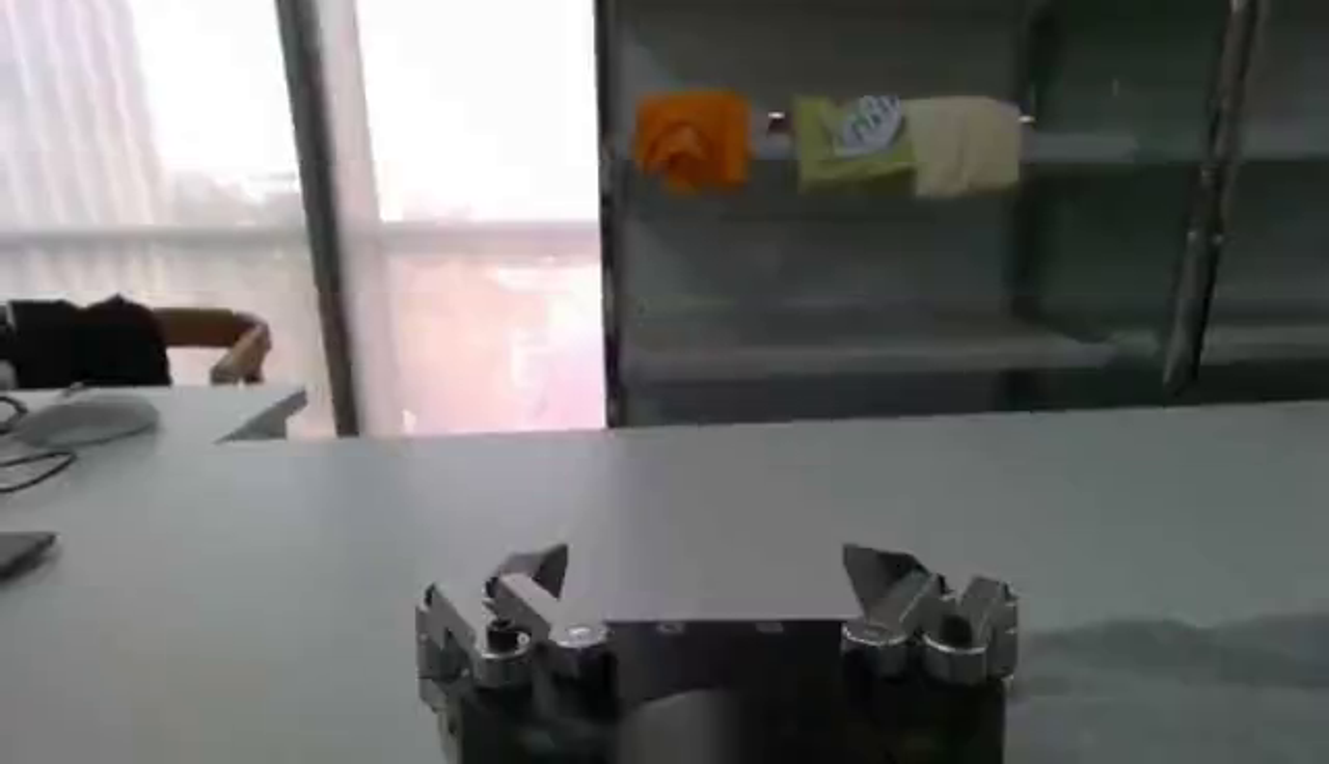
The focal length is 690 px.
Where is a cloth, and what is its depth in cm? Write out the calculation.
Pixel: (694, 142)
Edge pixels: (634, 142), (748, 142)
Apparent span = 748 - 634 = 114 px
True span ≈ 18.2 cm
Distance from the camera = focal length × true span / apparent span = 690 × 18.2 / 114 = 110.2 cm
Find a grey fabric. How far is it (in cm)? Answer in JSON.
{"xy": [1143, 690], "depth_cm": 29.8}
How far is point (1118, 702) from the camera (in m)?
0.292
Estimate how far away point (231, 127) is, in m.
1.629
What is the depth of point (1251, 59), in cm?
103.2
